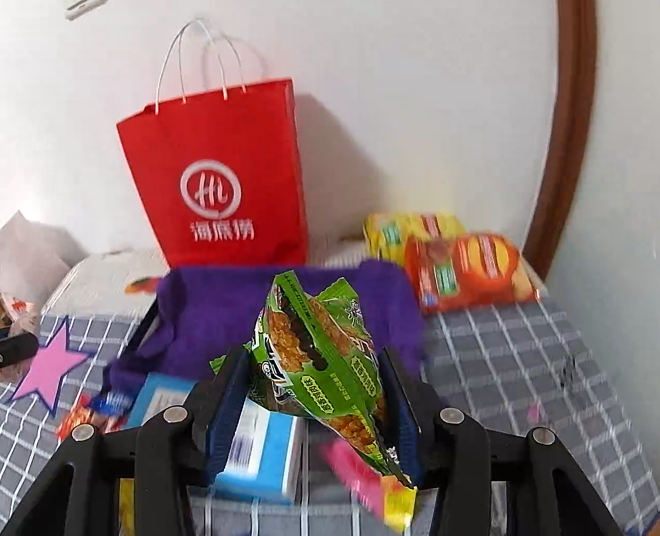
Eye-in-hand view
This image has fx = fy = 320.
What's the depth to the green snack bag at (x=321, y=360)? Use cm. Round it. Digits only.
Answer: 9
What's the depth to the checked cloth at (x=517, y=360)? Use cm. Round it. Digits only.
Answer: 33
What's the depth to the blue box at (x=263, y=454)? Use cm. Round it. Digits only.
Answer: 21
What's the depth to the red paper bag at (x=219, y=178)? Use cm. Round it. Digits only.
Answer: 38
What's the depth to the spot at pixel (x=273, y=432)? Use cm. Round it. Digits only.
Answer: 23
What's the depth to the spot at pixel (x=189, y=121)? Use cm. Round it. Digits only.
Answer: 33
What's the distance from my viewpoint to the spot at pixel (x=189, y=197)? Use cm. Round it. Digits only.
Answer: 40
